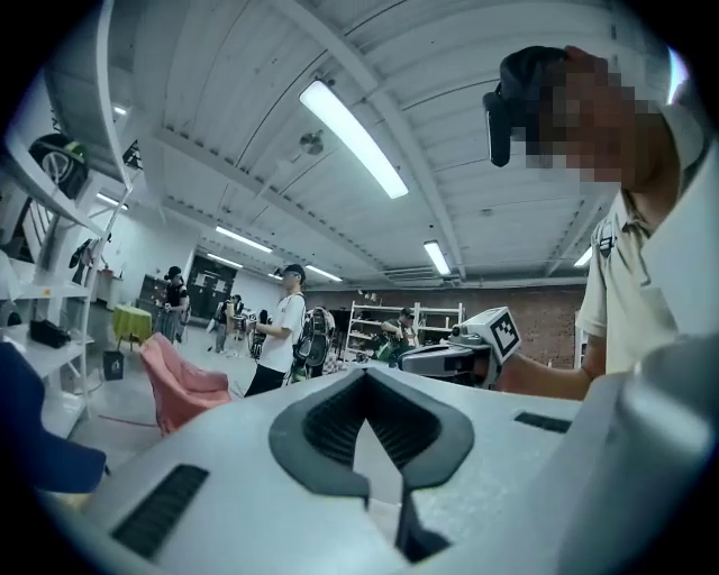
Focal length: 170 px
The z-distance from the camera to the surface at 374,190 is 2060 mm.
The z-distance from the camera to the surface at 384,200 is 2221 mm.
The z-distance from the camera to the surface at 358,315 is 5123 mm.
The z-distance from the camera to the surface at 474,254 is 3078 mm.
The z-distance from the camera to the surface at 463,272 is 3487 mm.
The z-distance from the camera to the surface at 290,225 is 3145 mm.
